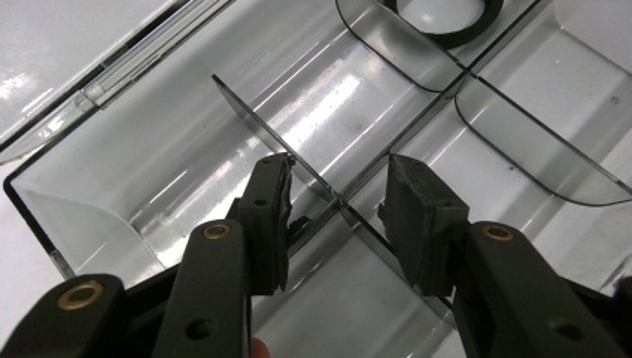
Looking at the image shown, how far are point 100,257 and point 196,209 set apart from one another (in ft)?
0.13

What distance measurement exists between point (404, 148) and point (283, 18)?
0.260 feet

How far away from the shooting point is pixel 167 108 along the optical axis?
13.4cm

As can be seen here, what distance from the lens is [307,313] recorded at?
4.34 inches

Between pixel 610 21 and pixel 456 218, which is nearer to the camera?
pixel 456 218

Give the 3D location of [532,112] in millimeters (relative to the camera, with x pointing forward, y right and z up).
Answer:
(124, 85, 26)

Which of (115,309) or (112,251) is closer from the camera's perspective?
(115,309)

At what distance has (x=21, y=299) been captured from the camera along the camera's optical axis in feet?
0.39

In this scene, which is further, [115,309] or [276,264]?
[276,264]

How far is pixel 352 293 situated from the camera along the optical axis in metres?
0.11

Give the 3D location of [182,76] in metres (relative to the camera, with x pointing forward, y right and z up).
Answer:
(0.138, -0.057, 0.044)

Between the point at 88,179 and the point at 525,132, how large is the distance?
0.533ft

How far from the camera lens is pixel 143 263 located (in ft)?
0.39

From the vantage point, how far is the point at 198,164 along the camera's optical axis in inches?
4.99

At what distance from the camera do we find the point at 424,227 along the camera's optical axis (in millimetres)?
69

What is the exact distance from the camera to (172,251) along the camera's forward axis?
11.8 cm

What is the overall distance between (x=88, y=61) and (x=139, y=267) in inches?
3.87
